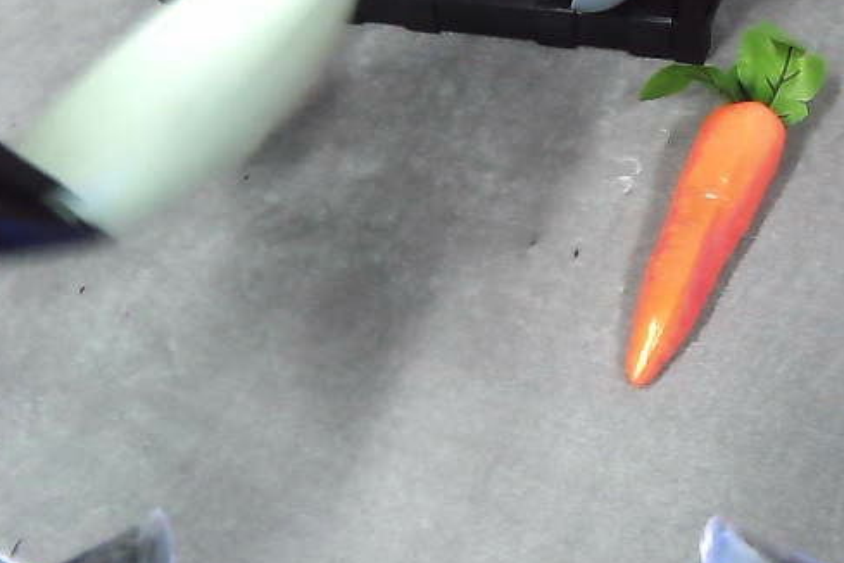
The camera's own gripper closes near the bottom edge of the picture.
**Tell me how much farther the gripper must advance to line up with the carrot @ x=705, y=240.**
approx. 229 millimeters

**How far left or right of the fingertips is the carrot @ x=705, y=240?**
116 millimeters right

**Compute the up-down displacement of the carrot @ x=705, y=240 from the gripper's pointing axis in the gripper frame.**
9 millimeters up

